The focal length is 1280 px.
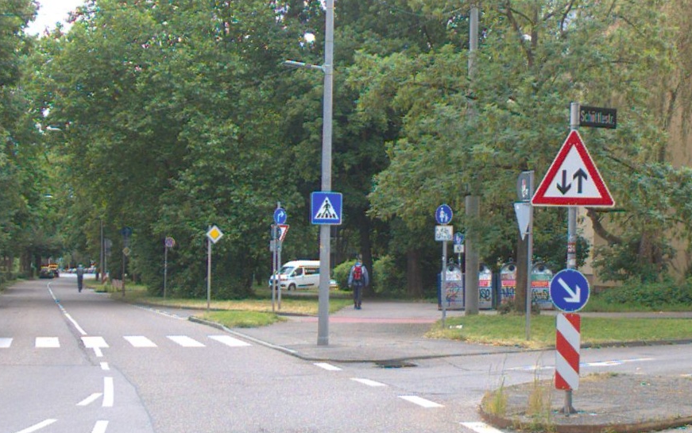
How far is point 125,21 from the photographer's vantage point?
200 feet

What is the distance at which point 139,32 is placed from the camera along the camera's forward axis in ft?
200

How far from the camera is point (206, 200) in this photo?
60472 millimetres

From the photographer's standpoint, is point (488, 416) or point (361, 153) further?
point (361, 153)

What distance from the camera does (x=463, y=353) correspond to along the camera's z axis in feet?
78.5

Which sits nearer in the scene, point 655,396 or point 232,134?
point 655,396

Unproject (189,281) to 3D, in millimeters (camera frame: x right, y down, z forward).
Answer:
(-7607, 3017, 62297)

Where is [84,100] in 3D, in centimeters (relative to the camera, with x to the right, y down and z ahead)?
(-1239, -523, 6130)

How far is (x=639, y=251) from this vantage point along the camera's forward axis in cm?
5111

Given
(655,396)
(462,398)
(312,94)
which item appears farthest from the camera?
(312,94)

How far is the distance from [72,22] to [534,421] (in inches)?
2254

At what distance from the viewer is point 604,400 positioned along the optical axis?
1438 cm

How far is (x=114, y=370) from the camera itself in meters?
20.6

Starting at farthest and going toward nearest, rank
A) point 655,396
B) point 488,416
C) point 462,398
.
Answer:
point 462,398, point 655,396, point 488,416

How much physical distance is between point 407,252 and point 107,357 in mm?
40369

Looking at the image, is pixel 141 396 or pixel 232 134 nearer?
pixel 141 396

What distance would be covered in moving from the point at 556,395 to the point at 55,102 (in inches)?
1954

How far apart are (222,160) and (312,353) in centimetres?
3782

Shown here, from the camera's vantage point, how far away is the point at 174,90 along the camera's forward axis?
2374 inches

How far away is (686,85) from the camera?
4566 cm

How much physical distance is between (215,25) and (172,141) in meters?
5.66

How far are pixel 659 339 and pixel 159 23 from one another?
136 feet

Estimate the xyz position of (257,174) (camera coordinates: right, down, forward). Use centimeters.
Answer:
(-467, -212, 6804)
